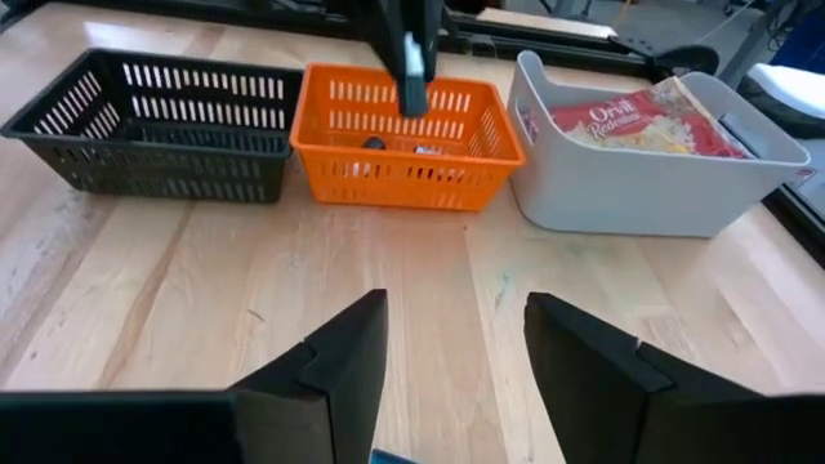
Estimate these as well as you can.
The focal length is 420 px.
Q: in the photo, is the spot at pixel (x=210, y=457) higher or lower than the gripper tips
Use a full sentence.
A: In the photo, the spot at pixel (x=210, y=457) appears lower than the gripper tips.
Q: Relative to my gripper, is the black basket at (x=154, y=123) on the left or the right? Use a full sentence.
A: With respect to the fingers, the black basket at (x=154, y=123) is located on the left.
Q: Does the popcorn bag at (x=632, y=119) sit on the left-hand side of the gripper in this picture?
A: no
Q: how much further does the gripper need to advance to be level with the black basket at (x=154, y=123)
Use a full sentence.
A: The fingertips would draw level with the black basket at (x=154, y=123) after a forward move of 237 millimeters.
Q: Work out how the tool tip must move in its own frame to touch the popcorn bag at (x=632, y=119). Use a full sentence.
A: The hand-frame displacement from the fingertips to the popcorn bag at (x=632, y=119) is 166 millimeters right, 25 millimeters up and 253 millimeters forward.
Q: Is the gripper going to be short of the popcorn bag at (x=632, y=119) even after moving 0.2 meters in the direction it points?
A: yes
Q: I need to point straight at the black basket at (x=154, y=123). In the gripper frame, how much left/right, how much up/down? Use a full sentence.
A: Aligning the claw with the black basket at (x=154, y=123) in the tool frame takes 215 millimeters left and 24 millimeters up.
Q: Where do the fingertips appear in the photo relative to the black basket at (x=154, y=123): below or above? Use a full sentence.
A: The fingertips appear below the black basket at (x=154, y=123) in the photo.
